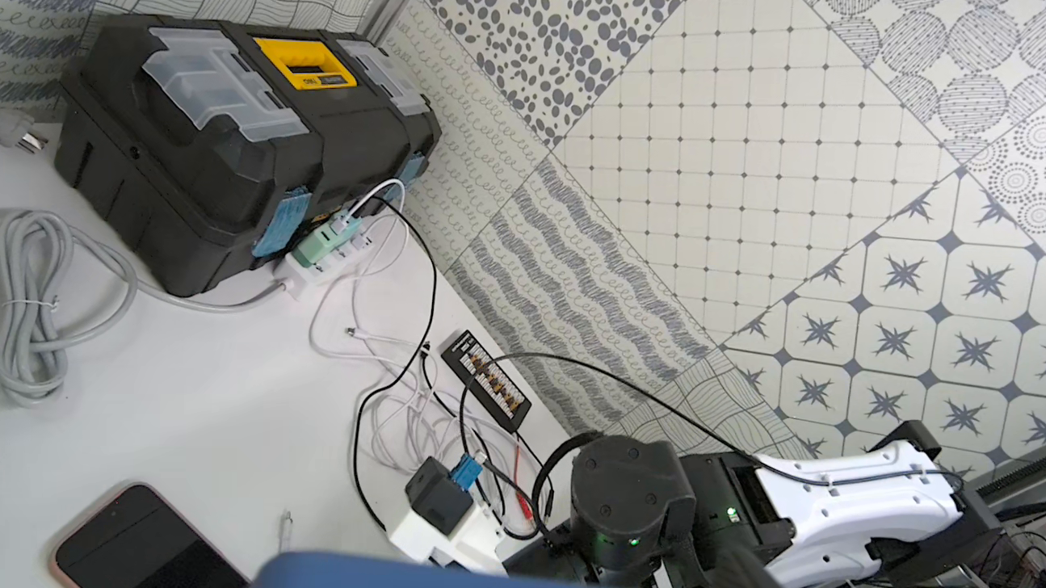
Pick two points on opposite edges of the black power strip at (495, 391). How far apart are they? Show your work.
Real span ≈ 14.5 cm
Edge pixels: (452, 341), (521, 421)
Span in pixels = √((521 - 452)² + (421 - 341)²) = 106 px
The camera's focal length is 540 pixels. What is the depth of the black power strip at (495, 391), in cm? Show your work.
Distance from the camera = focal length × real span / span in pixels = 540 × 14.5 / 106 = 73.9 cm
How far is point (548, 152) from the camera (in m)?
0.820
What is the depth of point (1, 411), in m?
0.395
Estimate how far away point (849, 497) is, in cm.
41.8
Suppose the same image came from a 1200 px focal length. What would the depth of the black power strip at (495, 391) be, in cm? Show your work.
Distance from the camera = focal length × real span / span in pixels = 1200 × 14.5 / 106 = 164.2 cm
